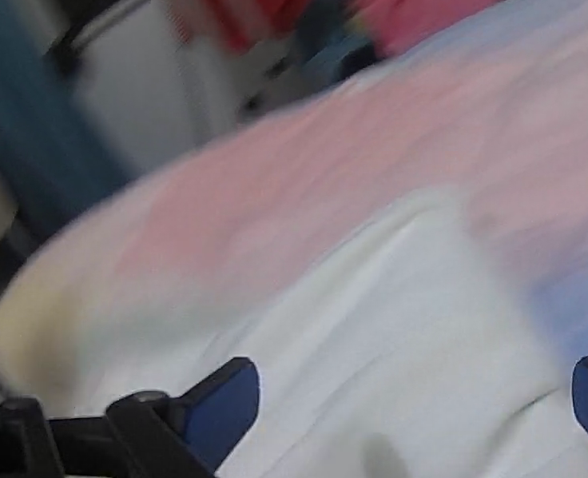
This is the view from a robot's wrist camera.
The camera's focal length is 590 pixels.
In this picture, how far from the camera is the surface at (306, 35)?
136.5 centimeters
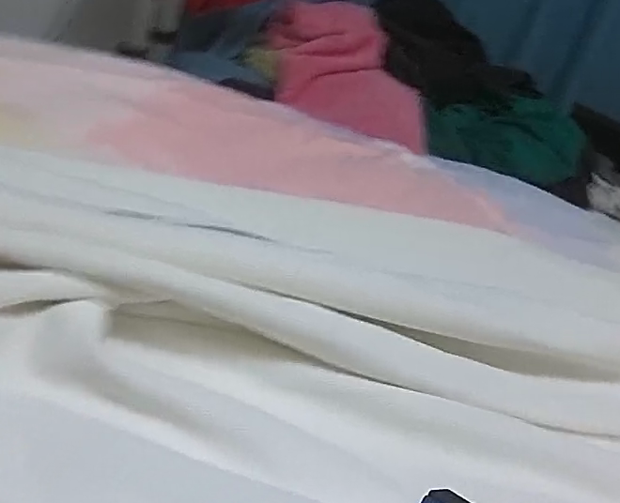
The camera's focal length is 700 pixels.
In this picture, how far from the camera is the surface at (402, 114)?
129.6 centimeters
